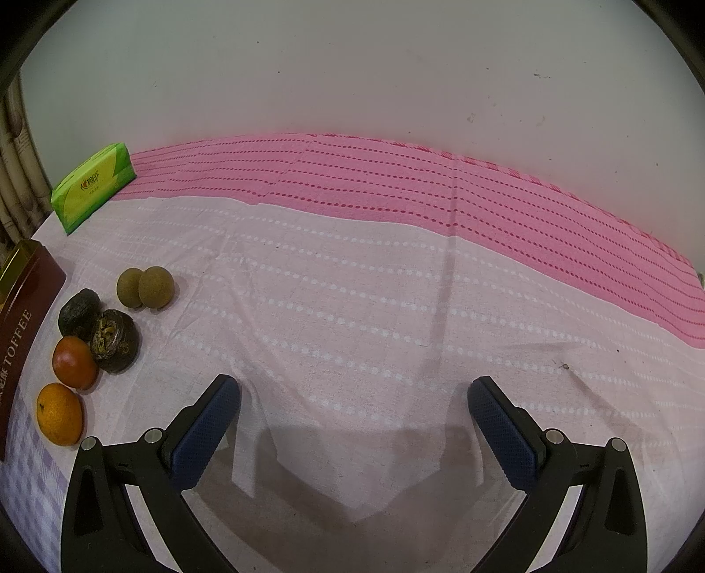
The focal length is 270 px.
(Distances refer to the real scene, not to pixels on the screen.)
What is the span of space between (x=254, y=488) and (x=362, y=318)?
0.094 meters

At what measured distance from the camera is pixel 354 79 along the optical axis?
215mm

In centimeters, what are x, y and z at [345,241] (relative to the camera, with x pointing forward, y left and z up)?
(16.7, 0.5, 3.6)

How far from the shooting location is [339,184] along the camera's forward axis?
0.209 m

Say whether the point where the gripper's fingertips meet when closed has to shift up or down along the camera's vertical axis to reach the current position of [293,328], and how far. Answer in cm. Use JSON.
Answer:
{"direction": "up", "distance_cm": 2.2}

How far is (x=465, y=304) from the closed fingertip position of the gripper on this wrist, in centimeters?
6.7

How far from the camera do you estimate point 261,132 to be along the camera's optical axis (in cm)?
28.8

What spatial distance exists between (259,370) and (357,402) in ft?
0.154

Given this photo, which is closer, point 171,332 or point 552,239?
point 171,332

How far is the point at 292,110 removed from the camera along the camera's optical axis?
0.846ft

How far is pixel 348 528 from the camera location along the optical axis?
76 millimetres

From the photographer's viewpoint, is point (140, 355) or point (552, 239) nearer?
point (140, 355)

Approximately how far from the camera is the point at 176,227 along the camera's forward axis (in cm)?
18.2

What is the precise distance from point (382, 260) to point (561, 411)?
0.430 ft

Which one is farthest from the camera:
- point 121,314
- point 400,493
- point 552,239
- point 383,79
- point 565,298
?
point 383,79

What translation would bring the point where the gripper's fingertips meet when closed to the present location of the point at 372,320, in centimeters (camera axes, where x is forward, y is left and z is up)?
(0.3, -0.8, 2.6)

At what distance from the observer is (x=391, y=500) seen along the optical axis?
83 mm

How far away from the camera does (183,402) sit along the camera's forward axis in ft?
0.342

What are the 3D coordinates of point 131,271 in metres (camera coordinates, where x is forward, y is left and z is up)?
(0.128, 0.141, 0.018)

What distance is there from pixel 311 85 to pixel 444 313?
0.277 metres

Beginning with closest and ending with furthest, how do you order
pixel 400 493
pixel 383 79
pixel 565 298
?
1. pixel 400 493
2. pixel 565 298
3. pixel 383 79

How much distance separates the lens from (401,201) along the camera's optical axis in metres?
0.194

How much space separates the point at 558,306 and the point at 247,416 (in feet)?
0.601

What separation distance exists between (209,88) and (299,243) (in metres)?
0.303

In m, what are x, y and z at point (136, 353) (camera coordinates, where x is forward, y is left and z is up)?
(0.117, 0.125, -0.031)

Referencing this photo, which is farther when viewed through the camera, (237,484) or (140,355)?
(140,355)

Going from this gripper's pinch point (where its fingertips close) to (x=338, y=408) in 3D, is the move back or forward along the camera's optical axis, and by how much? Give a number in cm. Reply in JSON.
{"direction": "back", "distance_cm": 2.3}
